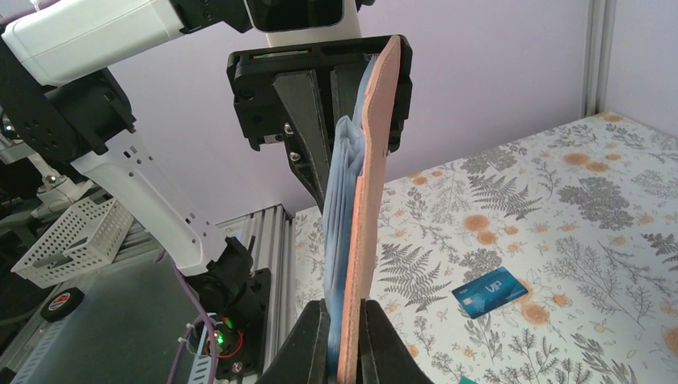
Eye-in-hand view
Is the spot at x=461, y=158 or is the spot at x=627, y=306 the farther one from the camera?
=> spot at x=461, y=158
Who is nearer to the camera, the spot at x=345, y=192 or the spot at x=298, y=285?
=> spot at x=345, y=192
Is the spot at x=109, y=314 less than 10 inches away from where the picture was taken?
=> no
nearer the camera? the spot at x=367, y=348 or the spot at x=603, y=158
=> spot at x=367, y=348
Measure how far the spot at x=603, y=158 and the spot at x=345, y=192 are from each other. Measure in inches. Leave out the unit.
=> 27.6
